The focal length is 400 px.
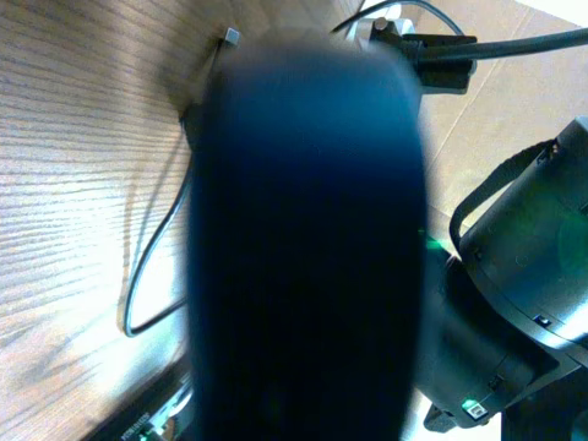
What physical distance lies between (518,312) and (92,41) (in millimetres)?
178

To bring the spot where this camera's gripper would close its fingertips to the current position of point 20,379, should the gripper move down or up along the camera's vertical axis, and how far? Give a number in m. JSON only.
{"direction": "down", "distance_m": 0.056}

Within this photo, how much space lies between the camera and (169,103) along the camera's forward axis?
207 mm

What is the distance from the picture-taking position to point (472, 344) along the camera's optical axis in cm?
15.2

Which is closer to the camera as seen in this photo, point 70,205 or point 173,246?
point 70,205

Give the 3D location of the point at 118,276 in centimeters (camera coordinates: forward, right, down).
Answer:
(26.0, -11.6, 3.7)

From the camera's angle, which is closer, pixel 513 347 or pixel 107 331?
pixel 513 347

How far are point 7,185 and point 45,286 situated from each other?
72mm

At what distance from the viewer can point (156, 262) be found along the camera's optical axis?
30.3 cm

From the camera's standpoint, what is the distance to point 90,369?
0.298 meters

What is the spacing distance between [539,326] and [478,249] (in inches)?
1.23

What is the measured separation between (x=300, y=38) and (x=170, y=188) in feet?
0.533

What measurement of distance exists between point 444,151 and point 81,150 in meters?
0.783

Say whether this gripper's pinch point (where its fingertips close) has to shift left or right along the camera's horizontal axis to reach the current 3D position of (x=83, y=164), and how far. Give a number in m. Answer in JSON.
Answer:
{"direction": "left", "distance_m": 0.090}

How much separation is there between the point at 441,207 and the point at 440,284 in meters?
0.738

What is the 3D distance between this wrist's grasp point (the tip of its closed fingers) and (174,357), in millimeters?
462

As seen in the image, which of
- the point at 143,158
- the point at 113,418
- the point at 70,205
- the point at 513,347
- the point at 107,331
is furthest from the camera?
the point at 113,418

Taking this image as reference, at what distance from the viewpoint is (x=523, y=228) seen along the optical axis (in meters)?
0.130

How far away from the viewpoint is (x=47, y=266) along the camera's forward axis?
7.44 inches

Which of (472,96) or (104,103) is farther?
(472,96)

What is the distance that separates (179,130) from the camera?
23.1 centimetres

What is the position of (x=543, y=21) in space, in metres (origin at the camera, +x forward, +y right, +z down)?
(0.754, 0.469, -0.375)

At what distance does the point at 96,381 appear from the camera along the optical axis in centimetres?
32.2

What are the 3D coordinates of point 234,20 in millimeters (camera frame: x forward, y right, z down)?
(220, -33, -111)

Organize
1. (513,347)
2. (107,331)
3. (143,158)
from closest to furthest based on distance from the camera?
(513,347) < (143,158) < (107,331)

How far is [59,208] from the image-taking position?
175 mm

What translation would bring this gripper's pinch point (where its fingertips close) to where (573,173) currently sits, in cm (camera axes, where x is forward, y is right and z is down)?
(2.4, 8.6, -4.8)
